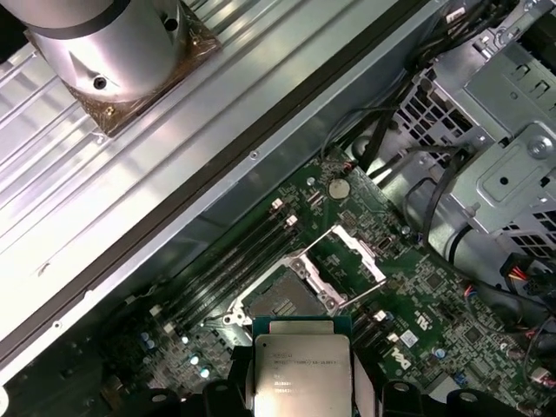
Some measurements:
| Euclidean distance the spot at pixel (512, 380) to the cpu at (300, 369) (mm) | 271 |
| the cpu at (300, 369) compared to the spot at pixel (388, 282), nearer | cpu at (300, 369) |
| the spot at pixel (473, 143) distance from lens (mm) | 270 |
